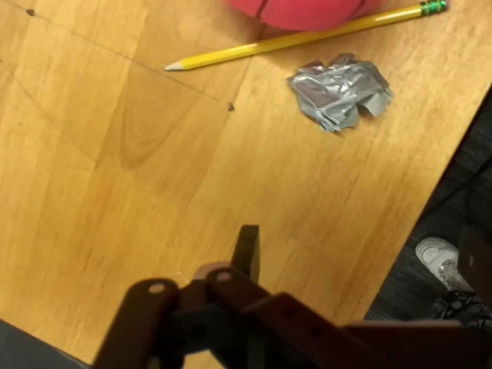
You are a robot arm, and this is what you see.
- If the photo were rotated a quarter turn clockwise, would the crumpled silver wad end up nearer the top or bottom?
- bottom
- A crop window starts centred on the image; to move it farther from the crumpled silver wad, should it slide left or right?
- left
